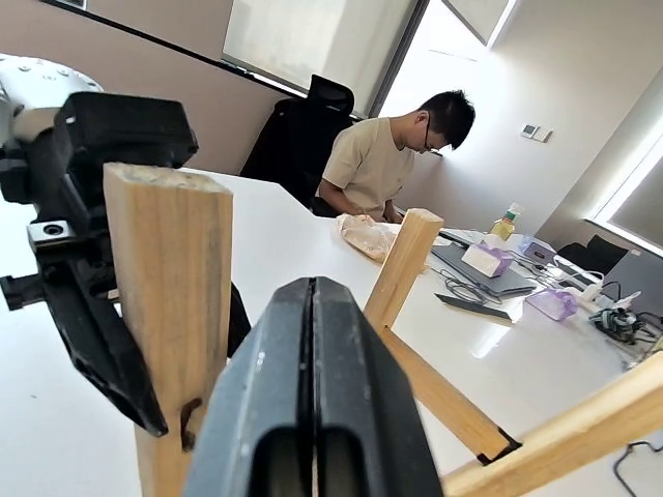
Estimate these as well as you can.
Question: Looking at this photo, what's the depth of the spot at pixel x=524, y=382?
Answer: 53.3 cm

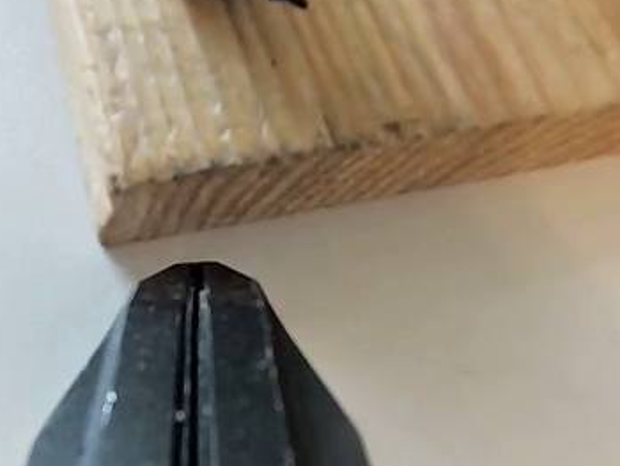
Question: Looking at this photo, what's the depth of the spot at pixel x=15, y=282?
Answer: 8.5 cm

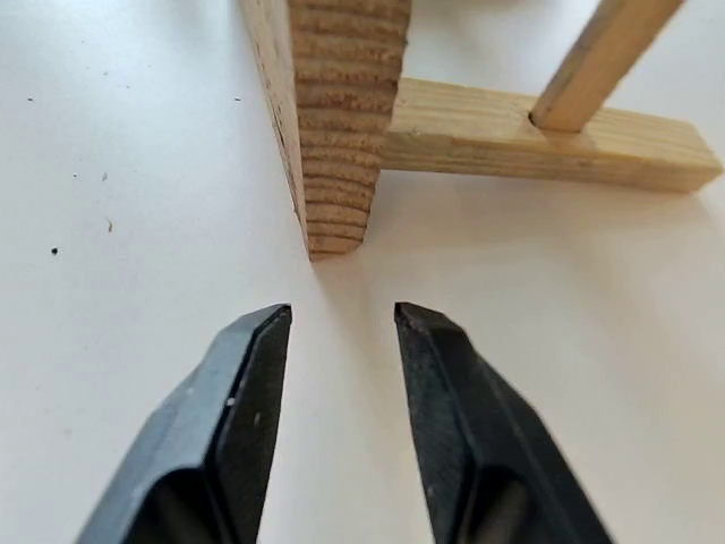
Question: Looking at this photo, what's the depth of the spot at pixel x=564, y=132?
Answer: 15.0 cm

